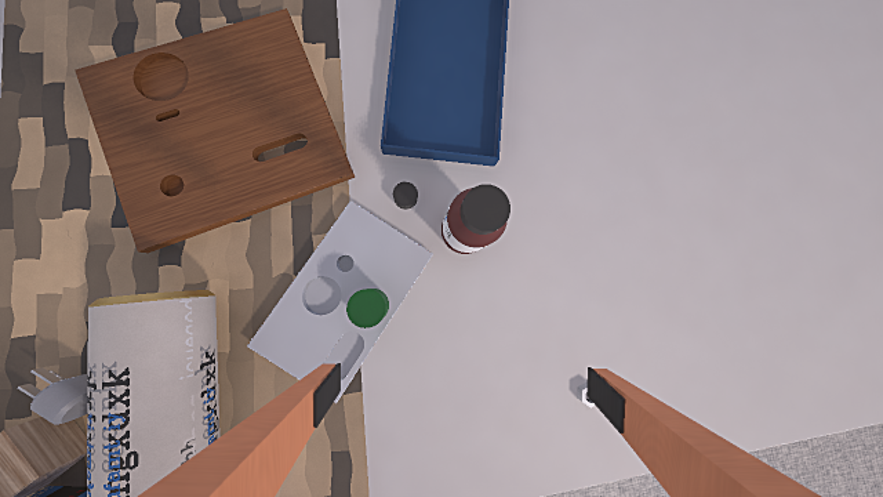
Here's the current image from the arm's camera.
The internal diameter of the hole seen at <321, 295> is 31 millimeters.
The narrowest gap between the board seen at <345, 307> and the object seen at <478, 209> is 15 millimeters.
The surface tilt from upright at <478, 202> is 90 deg.
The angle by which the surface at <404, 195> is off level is 1 deg.
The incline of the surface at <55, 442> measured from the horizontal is 90 deg.
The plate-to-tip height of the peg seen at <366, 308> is 32 millimeters.
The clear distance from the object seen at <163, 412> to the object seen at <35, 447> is 36 millimeters.
